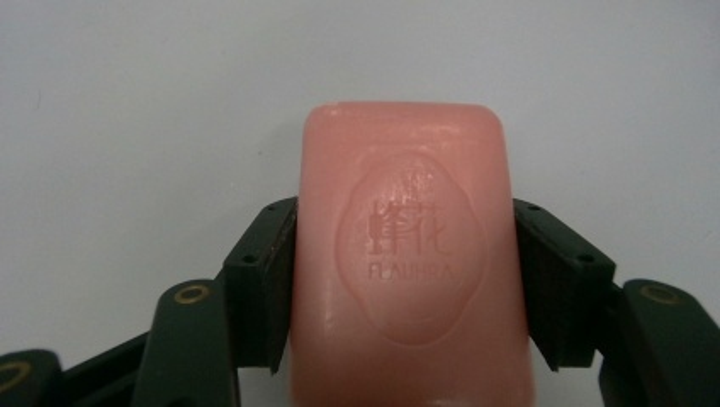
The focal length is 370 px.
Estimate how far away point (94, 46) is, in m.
0.134
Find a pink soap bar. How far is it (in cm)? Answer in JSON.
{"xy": [408, 328], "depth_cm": 6.9}
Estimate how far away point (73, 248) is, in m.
0.111
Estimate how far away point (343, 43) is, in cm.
13.4
